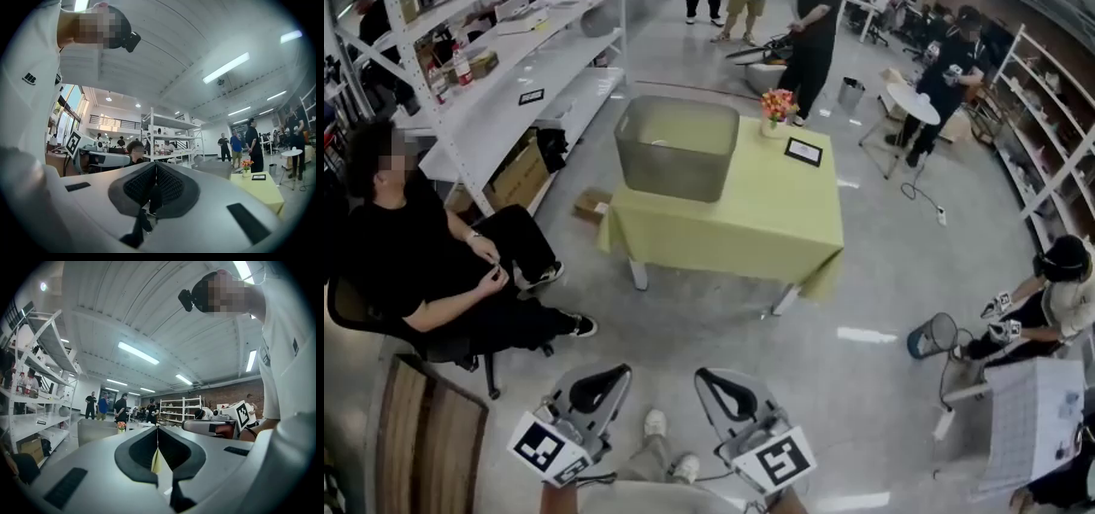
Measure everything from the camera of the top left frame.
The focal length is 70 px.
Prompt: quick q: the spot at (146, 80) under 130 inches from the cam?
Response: yes

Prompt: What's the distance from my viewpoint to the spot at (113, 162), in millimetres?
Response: Somewhere near 150 millimetres.

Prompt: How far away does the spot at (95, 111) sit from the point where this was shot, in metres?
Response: Looks like 6.278 metres.

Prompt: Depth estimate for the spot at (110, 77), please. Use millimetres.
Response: It's 1718 millimetres away.

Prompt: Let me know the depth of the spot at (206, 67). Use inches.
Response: It's 54.5 inches away.

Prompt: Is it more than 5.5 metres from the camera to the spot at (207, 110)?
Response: no

